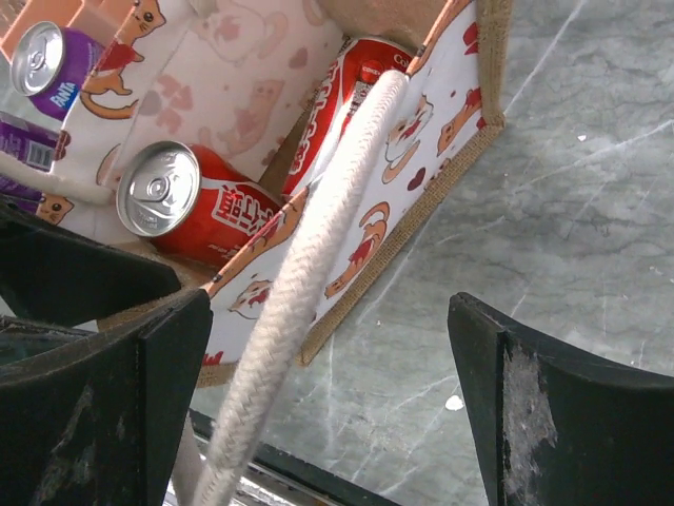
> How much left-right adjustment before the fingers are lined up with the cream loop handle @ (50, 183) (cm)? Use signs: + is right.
-15.8
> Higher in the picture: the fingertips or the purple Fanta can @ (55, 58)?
the purple Fanta can @ (55, 58)
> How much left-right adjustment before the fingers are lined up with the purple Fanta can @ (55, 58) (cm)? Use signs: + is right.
-19.1
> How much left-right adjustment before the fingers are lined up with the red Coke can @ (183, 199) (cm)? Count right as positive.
-8.4
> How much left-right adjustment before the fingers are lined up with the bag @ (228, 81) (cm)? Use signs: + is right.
-7.4
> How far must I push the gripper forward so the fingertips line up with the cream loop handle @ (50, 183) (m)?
0.087
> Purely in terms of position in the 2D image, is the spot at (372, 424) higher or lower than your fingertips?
lower
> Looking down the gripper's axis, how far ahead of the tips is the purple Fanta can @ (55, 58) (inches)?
7.4
